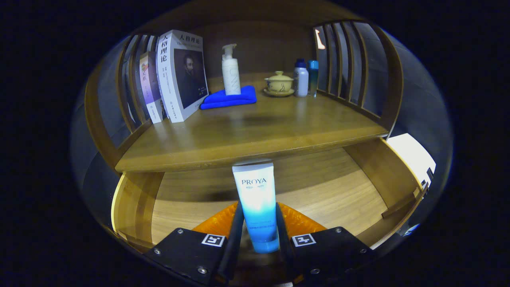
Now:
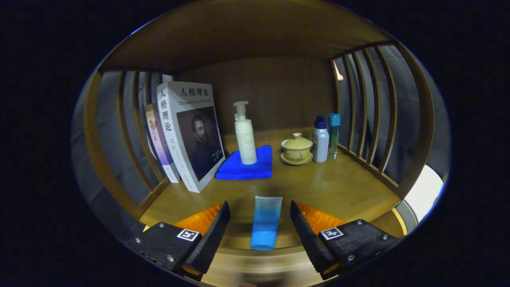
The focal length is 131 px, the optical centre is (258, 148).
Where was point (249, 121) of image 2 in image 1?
[235, 59]
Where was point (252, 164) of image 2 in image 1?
[236, 95]
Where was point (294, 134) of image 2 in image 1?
[276, 72]
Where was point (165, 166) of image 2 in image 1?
[149, 104]
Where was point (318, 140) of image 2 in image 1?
[298, 76]
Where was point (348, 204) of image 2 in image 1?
[336, 121]
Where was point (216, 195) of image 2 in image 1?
[200, 122]
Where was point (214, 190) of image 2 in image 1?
[198, 119]
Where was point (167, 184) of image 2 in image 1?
[149, 125]
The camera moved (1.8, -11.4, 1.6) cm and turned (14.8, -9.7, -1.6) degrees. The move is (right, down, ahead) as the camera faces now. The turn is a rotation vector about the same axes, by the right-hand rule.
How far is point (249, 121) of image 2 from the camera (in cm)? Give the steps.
In image 1: (235, 59)
Lens distortion: too large to triangulate
Depth by eye ≈ 30.8 cm
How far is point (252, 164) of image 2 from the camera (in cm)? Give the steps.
In image 1: (236, 95)
Lens distortion: too large to triangulate
Depth by eye ≈ 31.8 cm
